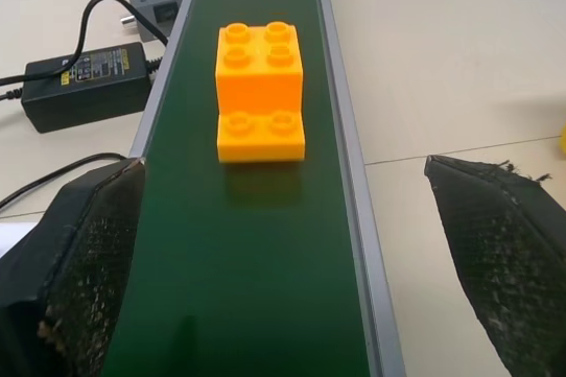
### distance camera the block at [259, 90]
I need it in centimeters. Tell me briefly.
The block at [259, 90] sits 15 cm from the camera.

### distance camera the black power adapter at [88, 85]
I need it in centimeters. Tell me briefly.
The black power adapter at [88, 85] sits 29 cm from the camera.

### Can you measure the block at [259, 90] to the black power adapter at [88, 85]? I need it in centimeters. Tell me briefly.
The block at [259, 90] and the black power adapter at [88, 85] are 19 cm apart.

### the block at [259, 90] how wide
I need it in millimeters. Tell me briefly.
Edge to edge, the block at [259, 90] spans 32 mm.

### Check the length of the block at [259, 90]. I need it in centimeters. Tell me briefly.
End to end, the block at [259, 90] spans about 5 cm.

